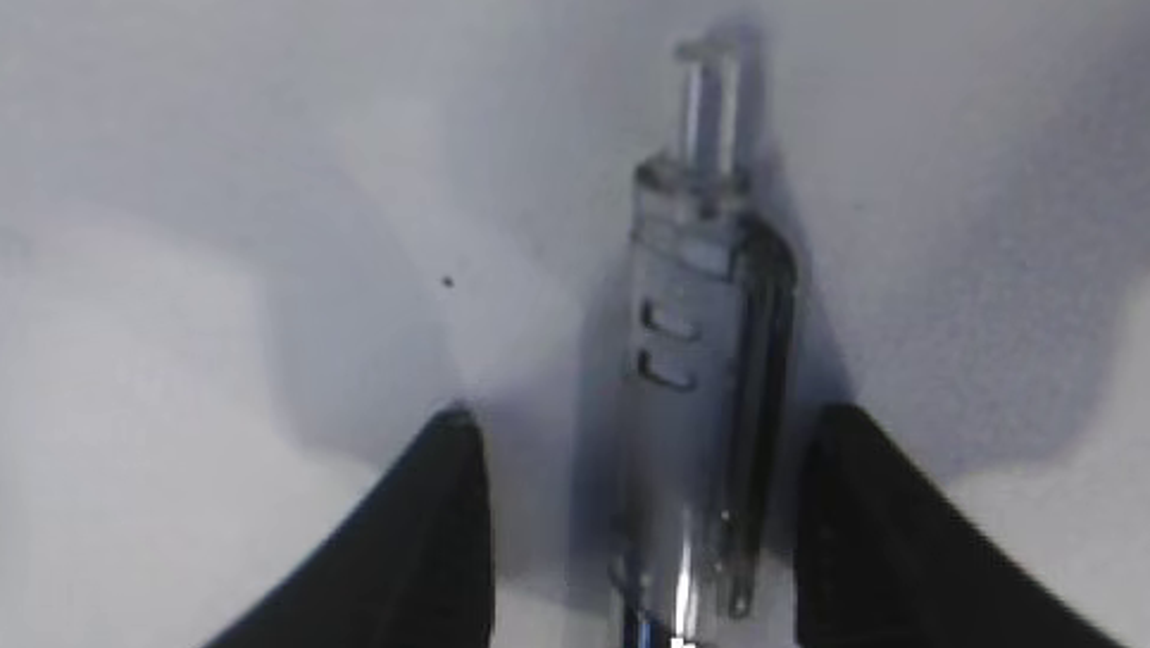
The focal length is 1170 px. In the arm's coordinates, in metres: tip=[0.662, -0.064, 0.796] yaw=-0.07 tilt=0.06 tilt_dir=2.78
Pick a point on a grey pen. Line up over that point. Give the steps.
Grey pen: at (710, 272)
Going straight down, the gripper lands at: (638, 443)
Gap right in the image ≈ 0.006 m
Gap up in the image ≈ 0.024 m
Image right, in the arm's axes = (cos(yaw), sin(yaw)) = (cos(-0.07), sin(-0.07)) = (0.998, -0.070)
Image up, in the arm's axes = (-sin(yaw), cos(yaw)) = (0.070, 0.998)
Move = gap right * image right + gap up * image up = 0.006 * (0.998, -0.070) + 0.024 * (0.070, 0.998) = (0.008, 0.024) m
New position = tip + move = (0.662, -0.064) + (0.008, 0.024) = (0.670, -0.040) m
Distance to move = sqrt(0.008^2 + 0.024^2) = 0.025 m
Lined up to begin with (within 0.02 m)? 0.025 >= 0.02, so no
